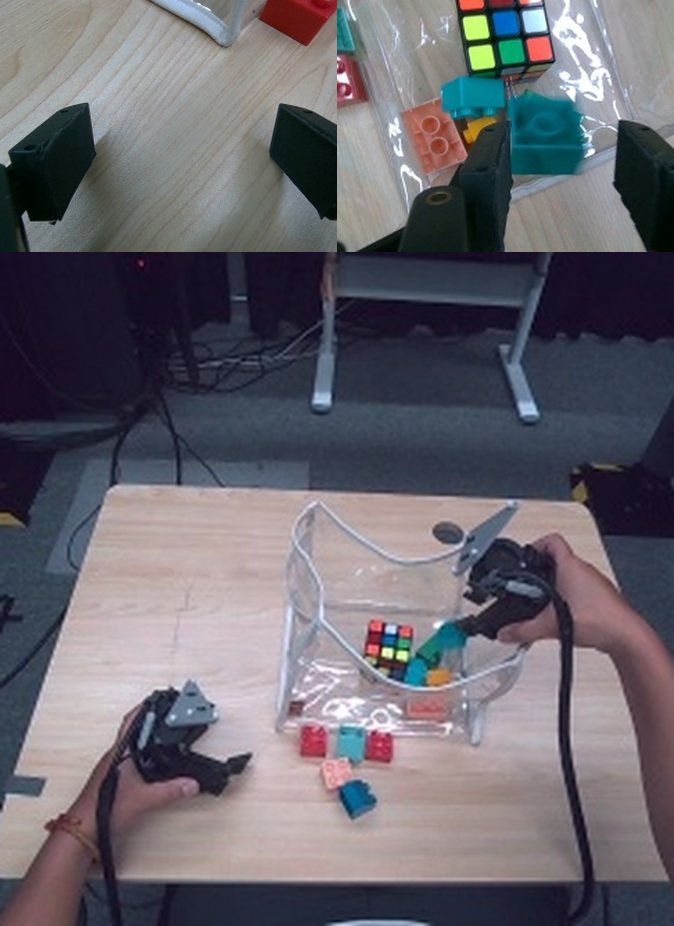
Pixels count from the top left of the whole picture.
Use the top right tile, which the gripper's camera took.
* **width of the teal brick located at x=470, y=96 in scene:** 2.6 cm
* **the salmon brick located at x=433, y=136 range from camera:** 20.9 cm
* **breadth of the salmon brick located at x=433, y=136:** 3.0 cm
